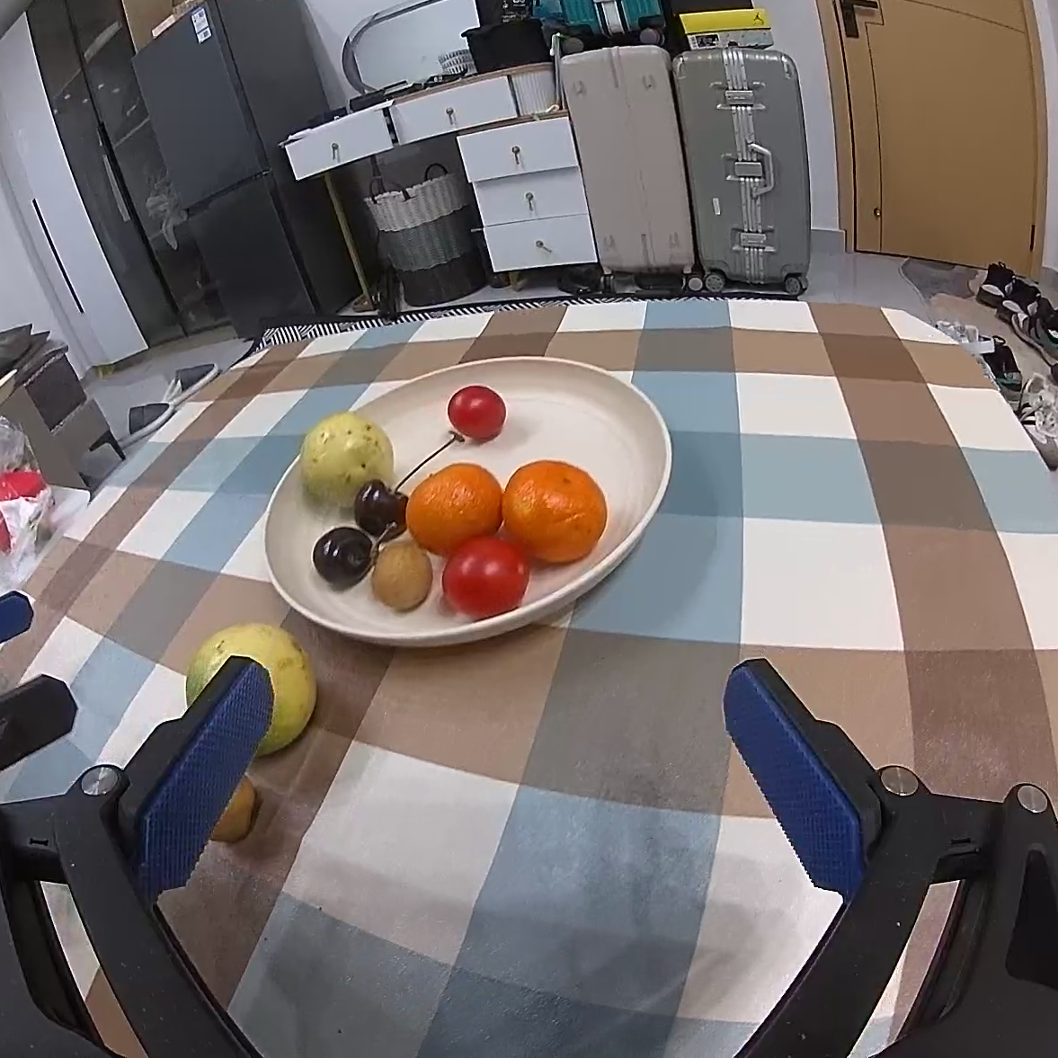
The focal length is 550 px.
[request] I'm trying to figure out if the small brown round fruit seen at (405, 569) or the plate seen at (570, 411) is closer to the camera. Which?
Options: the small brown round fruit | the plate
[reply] the small brown round fruit
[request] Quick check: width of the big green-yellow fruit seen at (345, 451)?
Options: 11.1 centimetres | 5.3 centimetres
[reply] 5.3 centimetres
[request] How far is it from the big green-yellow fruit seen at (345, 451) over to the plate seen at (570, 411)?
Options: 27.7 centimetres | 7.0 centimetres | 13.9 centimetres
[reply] 13.9 centimetres
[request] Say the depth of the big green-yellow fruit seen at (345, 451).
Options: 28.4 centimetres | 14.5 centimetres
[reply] 28.4 centimetres
